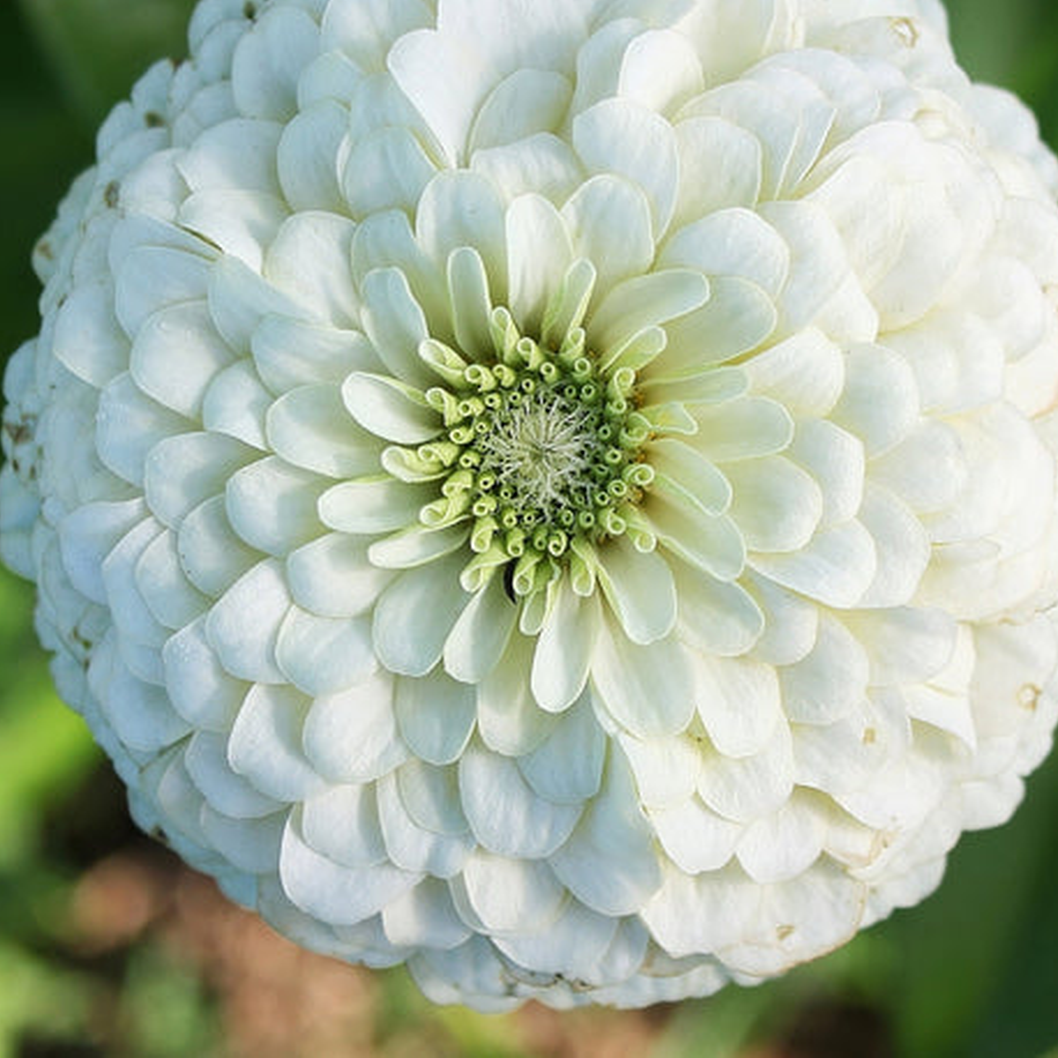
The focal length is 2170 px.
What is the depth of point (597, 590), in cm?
18.4
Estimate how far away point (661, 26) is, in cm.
17.9
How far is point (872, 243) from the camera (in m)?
0.176
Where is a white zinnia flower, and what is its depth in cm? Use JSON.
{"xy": [564, 442], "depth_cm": 18.1}
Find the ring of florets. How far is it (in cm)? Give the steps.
Location: (534, 456)
Opposite edges: (520, 592), (546, 347)
Span in the image = sqrt((546 - 520)**2 + (592 - 347)**2) = 246 px
Real span ~ 2.1 cm
Distance = focal length * real span / span in the image = 2170 * 2.1 / 246 = 18.5 cm
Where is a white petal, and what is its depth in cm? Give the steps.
Location: (611, 848)
Opposite edges: (606, 911), (617, 751)
Span in the image = sqrt((617 - 606)**2 + (911 - 751)**2) = 160 px
Real span ~ 1.3 cm
Distance = focal length * real span / span in the image = 2170 * 1.3 / 160 = 17.6 cm
